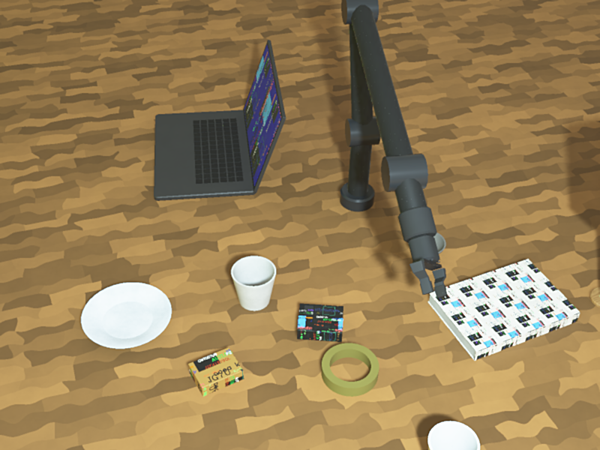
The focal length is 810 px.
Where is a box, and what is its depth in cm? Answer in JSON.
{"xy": [320, 322], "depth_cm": 155.8}
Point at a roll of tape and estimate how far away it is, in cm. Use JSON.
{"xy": [346, 385], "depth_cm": 145.0}
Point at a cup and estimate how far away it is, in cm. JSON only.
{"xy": [253, 277], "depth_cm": 164.2}
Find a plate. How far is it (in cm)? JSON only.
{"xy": [126, 315], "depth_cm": 159.3}
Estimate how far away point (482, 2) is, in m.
2.663
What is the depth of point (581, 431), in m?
1.416
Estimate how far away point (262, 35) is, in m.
2.466
